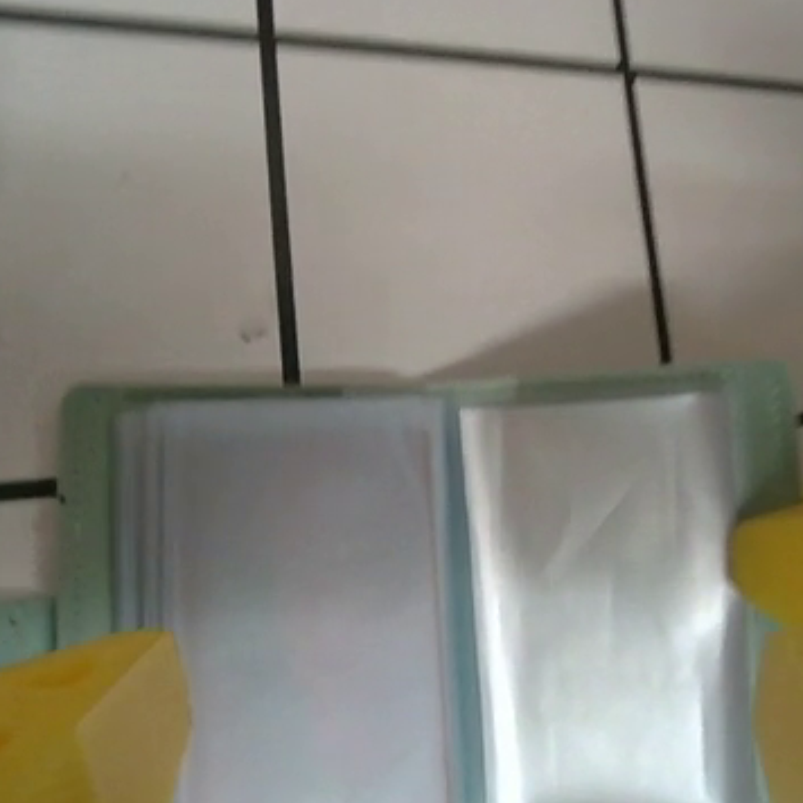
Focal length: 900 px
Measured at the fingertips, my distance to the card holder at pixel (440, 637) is 9.7 cm.
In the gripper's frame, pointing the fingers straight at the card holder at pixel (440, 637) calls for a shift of 0.5 cm to the left and 6.5 cm down.
